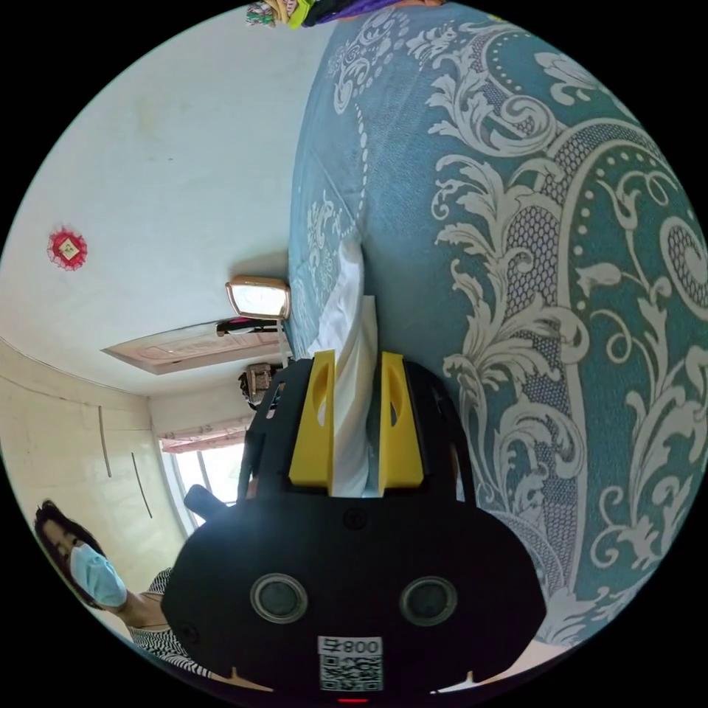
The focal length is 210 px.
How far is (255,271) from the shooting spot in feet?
4.760

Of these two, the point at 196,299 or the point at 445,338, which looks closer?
the point at 445,338

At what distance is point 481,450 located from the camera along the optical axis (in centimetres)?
15.7

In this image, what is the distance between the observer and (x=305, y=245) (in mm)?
776

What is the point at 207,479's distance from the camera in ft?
12.715

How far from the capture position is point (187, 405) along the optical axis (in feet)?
12.936

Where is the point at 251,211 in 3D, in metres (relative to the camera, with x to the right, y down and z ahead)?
(-0.606, -0.839, 0.914)

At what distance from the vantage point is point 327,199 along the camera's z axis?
0.447 m

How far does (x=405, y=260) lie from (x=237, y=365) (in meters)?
4.050

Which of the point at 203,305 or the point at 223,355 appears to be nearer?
the point at 203,305

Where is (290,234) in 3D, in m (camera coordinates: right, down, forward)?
(-0.410, -0.767, 1.108)

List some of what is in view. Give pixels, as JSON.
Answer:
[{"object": "wall", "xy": [162, 162]}]

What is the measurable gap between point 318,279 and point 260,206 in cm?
74.9

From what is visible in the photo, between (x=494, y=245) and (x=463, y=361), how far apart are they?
3.95 inches

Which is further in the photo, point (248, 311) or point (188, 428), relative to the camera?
point (188, 428)

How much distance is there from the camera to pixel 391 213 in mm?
225

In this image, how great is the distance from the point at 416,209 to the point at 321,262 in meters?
0.477

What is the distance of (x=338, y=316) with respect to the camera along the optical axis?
0.459m
